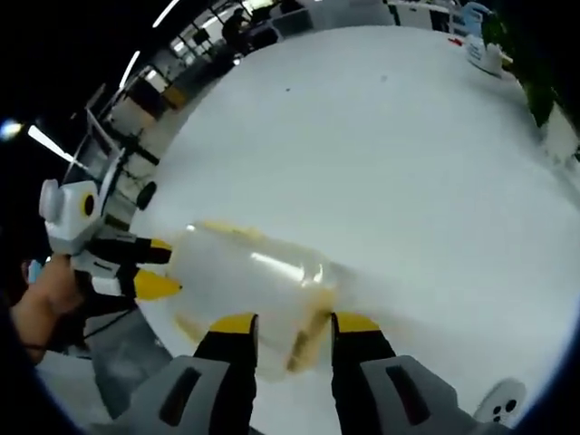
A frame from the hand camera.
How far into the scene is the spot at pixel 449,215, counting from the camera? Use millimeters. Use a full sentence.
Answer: Relative to the camera, the spot at pixel 449,215 sits at a depth of 153 mm.
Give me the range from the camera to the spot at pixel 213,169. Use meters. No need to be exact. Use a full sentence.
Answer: The spot at pixel 213,169 has a depth from the camera of 0.35 m.
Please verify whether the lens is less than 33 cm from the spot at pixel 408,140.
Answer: Yes.
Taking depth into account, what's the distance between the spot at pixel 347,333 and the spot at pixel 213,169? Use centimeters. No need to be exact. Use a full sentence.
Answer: The straight-line distance between the spot at pixel 347,333 and the spot at pixel 213,169 is 36 cm.
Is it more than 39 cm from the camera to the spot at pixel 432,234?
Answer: No.
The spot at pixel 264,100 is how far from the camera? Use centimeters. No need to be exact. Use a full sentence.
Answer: Measured from the camera, the spot at pixel 264,100 is 38 cm away.
